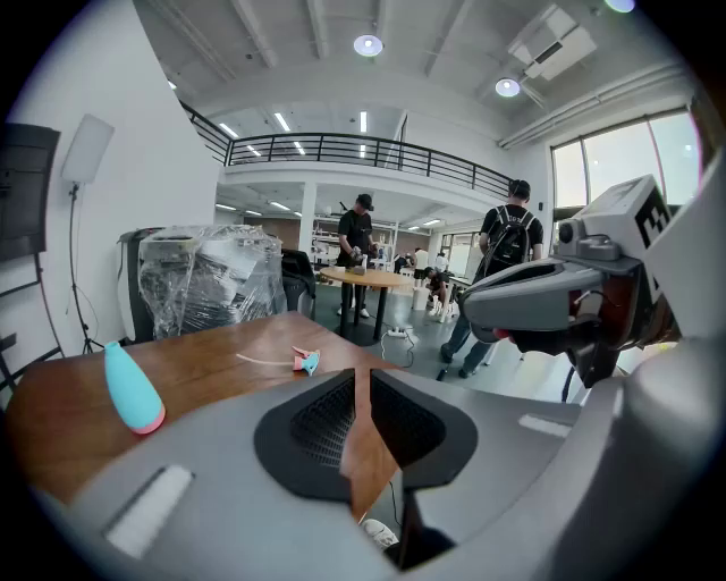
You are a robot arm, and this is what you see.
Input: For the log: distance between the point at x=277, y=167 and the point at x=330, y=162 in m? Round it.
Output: 1.2 meters.
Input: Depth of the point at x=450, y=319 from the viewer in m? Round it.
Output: 2.8 meters.
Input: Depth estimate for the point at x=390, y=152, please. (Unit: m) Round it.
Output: 3.3 meters.
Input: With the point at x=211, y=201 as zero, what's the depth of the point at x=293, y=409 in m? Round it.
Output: -1.7 meters.
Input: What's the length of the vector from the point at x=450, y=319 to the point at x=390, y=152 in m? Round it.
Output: 3.8 meters.
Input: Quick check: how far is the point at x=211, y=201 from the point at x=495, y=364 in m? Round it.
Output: 4.1 meters.
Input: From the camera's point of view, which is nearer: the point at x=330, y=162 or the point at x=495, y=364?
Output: The point at x=495, y=364.
